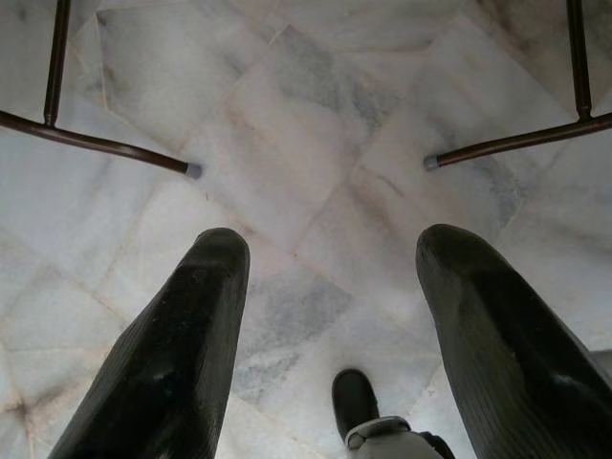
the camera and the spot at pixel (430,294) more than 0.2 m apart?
no
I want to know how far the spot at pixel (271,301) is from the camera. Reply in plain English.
About 0.674 m from the camera.
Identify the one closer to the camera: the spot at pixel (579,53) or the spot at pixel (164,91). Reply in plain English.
Closer: the spot at pixel (579,53)
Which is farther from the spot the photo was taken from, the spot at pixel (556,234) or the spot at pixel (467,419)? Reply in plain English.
I think the spot at pixel (556,234).
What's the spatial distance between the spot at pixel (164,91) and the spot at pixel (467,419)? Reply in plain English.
Roughly 0.804 m.
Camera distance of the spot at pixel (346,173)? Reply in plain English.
0.709 m, roughly.
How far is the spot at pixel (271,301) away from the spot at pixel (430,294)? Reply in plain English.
My estimate is 0.592 m.
